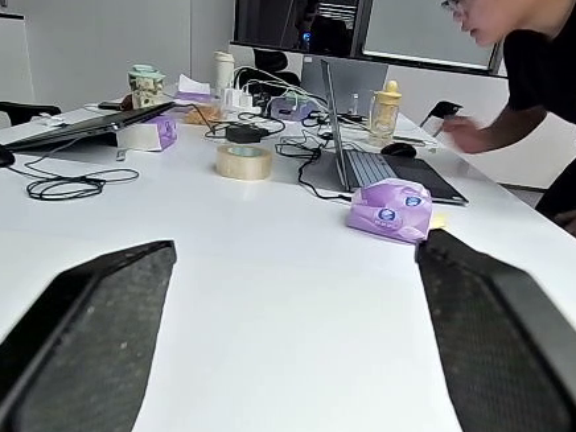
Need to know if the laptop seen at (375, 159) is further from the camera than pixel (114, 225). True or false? true
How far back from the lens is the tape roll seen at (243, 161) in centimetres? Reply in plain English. Looking through the camera, the tape roll seen at (243, 161) is about 75.5cm away.
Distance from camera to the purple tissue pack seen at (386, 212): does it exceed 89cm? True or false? false
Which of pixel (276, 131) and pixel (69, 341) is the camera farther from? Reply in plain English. As for pixel (276, 131) and pixel (69, 341), the farther away is pixel (276, 131).
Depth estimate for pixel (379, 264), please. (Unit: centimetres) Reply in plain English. From where the picture was taken, pixel (379, 264) is about 50.7cm away.
